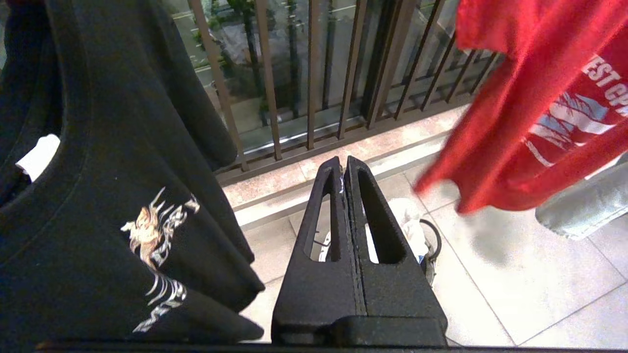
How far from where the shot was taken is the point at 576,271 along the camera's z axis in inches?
52.60

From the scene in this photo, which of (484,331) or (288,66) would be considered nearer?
(288,66)

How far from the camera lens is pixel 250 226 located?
1285 millimetres

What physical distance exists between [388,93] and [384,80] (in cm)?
12.9

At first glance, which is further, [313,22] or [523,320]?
[523,320]

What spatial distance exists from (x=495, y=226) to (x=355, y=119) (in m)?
0.79

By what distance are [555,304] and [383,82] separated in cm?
113.1

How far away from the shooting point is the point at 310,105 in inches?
41.31

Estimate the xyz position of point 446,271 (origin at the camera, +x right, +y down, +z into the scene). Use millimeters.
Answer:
(536, 380, 1297)

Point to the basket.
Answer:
(431,245)

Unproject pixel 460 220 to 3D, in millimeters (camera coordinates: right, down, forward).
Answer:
(640, 186, 1404)

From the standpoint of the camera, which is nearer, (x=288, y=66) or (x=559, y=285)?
(x=288, y=66)

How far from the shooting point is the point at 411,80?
112.9cm

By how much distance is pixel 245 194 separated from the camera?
1.14m

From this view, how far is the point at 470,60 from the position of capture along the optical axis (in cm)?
118.8

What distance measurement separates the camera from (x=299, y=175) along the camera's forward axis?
3.907 feet

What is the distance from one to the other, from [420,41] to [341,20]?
350 mm

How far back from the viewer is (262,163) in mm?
1169
